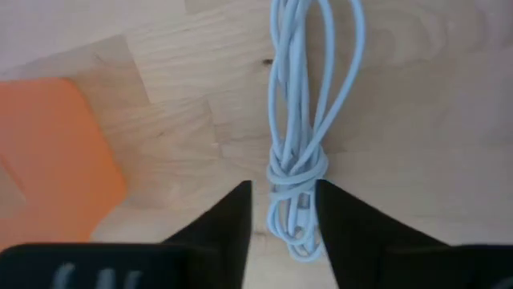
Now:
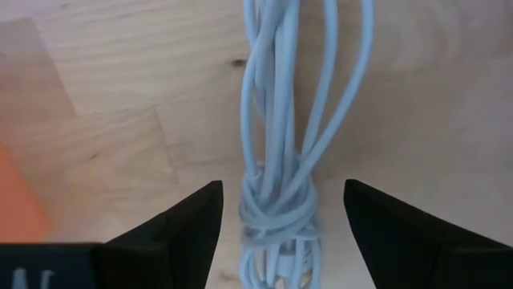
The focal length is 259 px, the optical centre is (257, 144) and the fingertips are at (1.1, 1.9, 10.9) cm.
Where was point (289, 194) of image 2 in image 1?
[304, 159]
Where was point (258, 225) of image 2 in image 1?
[281, 181]
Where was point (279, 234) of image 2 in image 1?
[297, 188]
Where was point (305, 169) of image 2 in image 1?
[316, 140]
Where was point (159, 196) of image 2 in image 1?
[208, 165]
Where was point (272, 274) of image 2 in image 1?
[293, 225]
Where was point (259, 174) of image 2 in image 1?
[281, 145]
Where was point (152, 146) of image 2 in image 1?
[203, 126]
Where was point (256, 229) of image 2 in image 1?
[279, 184]
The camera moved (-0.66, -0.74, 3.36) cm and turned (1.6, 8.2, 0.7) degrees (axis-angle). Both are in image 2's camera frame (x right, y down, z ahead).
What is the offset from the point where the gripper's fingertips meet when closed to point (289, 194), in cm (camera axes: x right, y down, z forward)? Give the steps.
Match in image 1: (304, 159)
Lens distortion: small
Without the rotation = (304, 159) rotated by (-1.6, -8.2, -0.7) degrees = (267, 166)
Shift in y = 166 - 194 = -28 px
Pixels from centre = 166 - 144 = 22 px
Depth = (focal length · move down - pixels from centre · move ahead) / shift = (259 · (-0.74) - 22 · 3.36) / (-28) = (-191.66 - 73.92) / (-28) = -265.58 / (-28) = 9.5 cm
Right of the camera = (x - centre x) · depth / focal length = (289 - 257) · 9.5 / 259 = 1.2 cm
Down from the camera = (y - centre y) · depth / focal length = (194 - 144) · 9.5 / 259 = 1.8 cm
From the fingertips = (right, down, depth) - fingertips = (1.2, 1.8, 9.5) - (1.1, 1.9, 10.9) = (0.1, -0.1, -1.4) cm
Would closing now pinch that exact spot? yes
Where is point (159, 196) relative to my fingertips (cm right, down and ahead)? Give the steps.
Match in image 1: (208, 165)
Lens distortion: small
Without the rotation = (208, 165) rotated by (-1.6, -8.2, -0.7) degrees = (168, 174)
Shift in y = 174 - 196 = -22 px
Pixels from centre = 174 - 144 = 30 px
Depth = (focal length · move down - pixels from centre · move ahead) / shift = (259 · (-0.74) - 30 · 3.36) / (-22) = (-191.66 - 100.8) / (-22) = -292.46 / (-22) = 13.3 cm
Right of the camera = (x - centre x) · depth / focal length = (159 - 257) · 13.3 / 259 = -5.0 cm
Down from the camera = (y - centre y) · depth / focal length = (196 - 144) · 13.3 / 259 = 2.7 cm
From the fingertips = (right, down, depth) - fingertips = (-5.0, 2.7, 13.3) - (1.1, 1.9, 10.9) = (-6.1, 0.8, 2.4) cm
Would closing now pinch that exact spot? no
